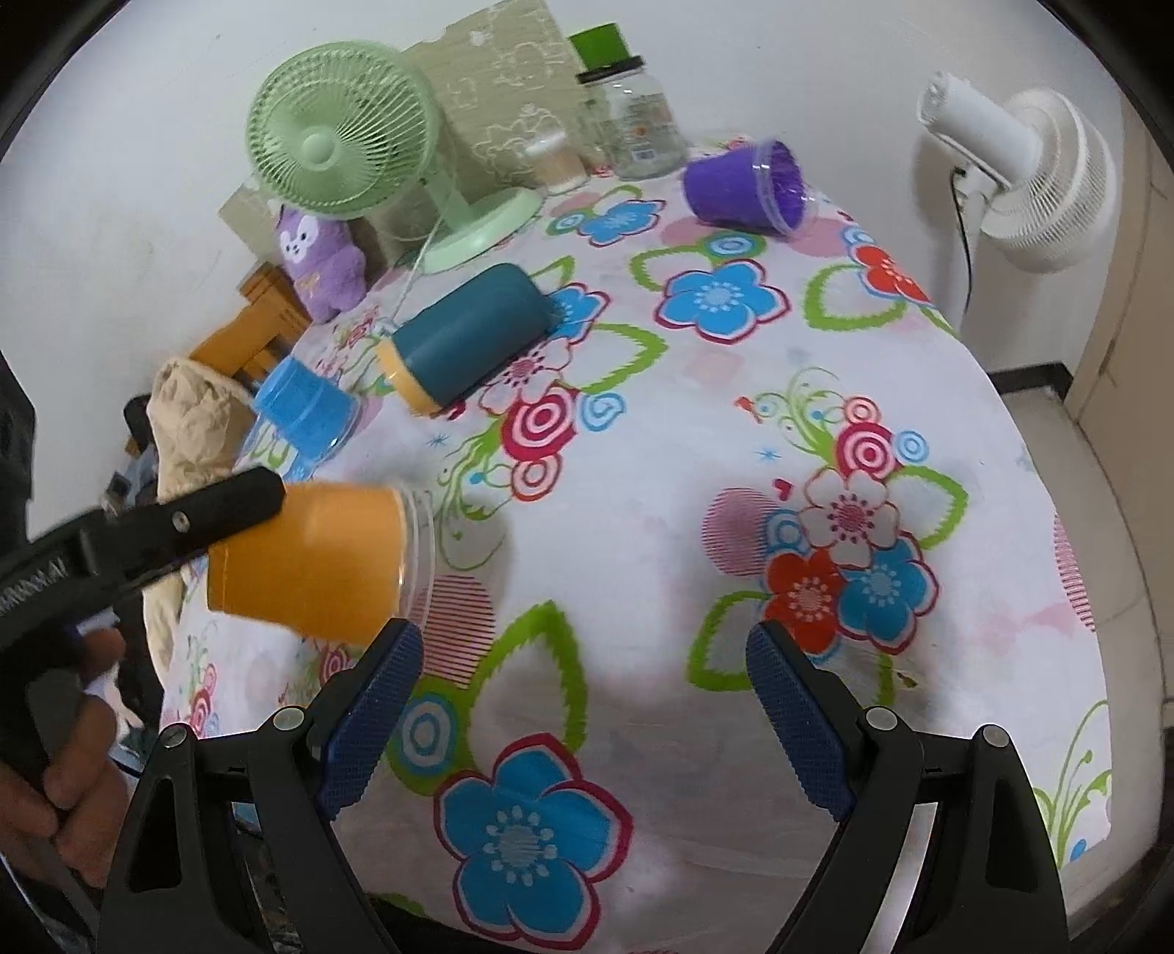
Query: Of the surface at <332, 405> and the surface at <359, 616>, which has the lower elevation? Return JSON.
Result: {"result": "surface at <332, 405>"}
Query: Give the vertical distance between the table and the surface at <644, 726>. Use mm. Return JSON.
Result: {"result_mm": 0}
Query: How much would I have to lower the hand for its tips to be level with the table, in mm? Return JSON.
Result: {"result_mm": 43}
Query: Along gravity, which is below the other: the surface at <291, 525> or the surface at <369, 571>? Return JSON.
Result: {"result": "surface at <369, 571>"}
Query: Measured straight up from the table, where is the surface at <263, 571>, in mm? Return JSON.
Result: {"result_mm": 95}
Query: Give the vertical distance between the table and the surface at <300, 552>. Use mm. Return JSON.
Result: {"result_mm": 87}
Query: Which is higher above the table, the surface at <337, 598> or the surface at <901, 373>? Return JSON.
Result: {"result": "surface at <337, 598>"}
